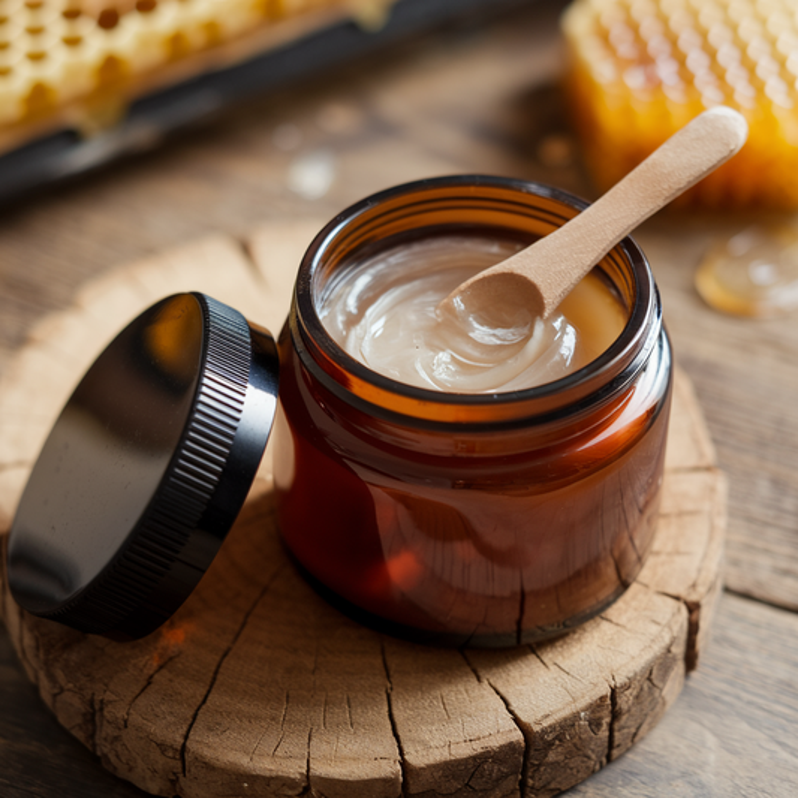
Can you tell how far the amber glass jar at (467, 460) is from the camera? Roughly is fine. Approximately 0.23 m
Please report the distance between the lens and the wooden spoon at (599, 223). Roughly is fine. Approximately 0.25 m
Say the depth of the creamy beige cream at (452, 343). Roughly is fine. Approximately 0.26 m
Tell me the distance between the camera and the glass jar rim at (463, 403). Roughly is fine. Approximately 0.23 m
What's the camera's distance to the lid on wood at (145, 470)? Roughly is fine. Approximately 0.24 m
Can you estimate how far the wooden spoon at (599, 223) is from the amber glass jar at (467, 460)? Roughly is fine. Approximately 0.05 m
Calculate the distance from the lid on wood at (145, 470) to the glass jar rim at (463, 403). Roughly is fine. Approximately 0.06 m
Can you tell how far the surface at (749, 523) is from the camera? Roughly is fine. Approximately 0.30 m
